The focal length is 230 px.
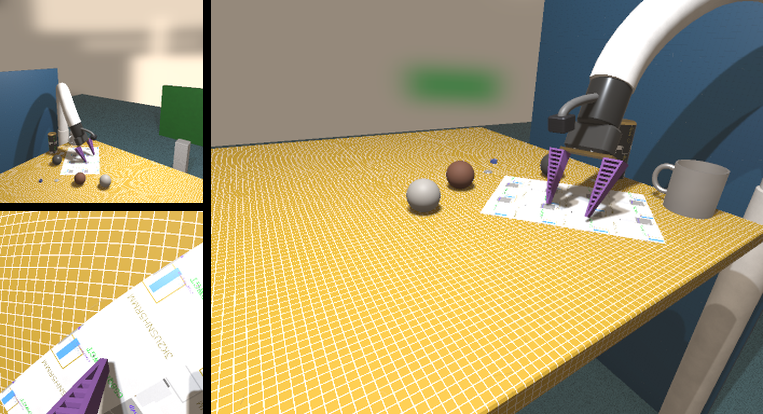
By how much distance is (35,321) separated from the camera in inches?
6.94

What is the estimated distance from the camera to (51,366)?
0.171 meters

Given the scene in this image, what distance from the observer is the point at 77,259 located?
0.162m

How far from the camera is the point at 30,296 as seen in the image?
17.8 cm
